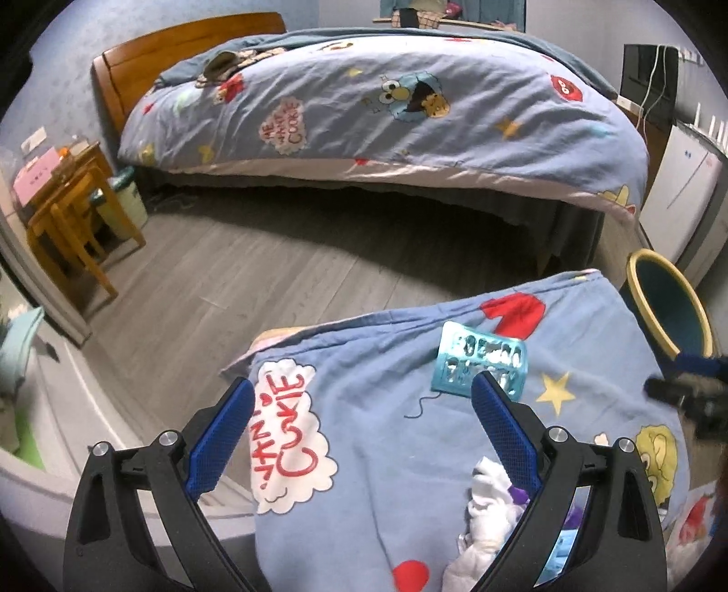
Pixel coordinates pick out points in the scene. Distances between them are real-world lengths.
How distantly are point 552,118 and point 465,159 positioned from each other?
19.8 centimetres

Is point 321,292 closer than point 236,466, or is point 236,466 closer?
point 236,466

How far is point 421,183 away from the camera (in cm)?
52.8

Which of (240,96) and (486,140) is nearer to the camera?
(486,140)

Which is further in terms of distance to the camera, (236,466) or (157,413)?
(157,413)

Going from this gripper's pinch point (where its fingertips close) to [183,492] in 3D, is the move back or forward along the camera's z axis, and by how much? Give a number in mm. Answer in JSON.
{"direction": "back", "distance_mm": 86}

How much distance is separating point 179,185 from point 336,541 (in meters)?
1.405

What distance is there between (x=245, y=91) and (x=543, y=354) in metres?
0.912

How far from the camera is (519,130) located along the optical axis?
38.2 centimetres

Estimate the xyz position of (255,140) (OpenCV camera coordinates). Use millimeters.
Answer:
(-303, -445, 646)

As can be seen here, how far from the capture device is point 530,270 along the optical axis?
25.74 inches

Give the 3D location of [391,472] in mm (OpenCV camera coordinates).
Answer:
(24, 148, 209)

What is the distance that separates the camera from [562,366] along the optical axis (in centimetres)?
25.2

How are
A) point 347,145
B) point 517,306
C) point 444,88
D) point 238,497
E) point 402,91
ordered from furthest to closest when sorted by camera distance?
point 347,145 → point 402,91 → point 444,88 → point 238,497 → point 517,306

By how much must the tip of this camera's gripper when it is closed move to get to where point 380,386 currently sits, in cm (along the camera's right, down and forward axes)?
(1.5, 4.6, 12.7)

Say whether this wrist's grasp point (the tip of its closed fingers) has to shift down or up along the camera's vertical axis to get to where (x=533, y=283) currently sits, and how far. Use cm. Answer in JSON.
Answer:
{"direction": "up", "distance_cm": 5.8}

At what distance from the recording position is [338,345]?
0.279 metres

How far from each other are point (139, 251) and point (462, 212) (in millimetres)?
1214

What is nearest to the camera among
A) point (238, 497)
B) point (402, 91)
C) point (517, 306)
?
point (517, 306)

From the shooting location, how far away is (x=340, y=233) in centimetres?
77.4

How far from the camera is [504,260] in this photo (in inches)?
26.72

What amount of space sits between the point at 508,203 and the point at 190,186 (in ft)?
4.435

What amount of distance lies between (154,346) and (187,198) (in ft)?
2.631

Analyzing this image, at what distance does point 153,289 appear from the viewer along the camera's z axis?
2.319ft

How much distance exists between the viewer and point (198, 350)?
56.5cm

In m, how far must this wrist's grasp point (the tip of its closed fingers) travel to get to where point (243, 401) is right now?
0.058

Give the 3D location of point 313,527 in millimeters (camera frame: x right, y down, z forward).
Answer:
(-43, 190, 176)
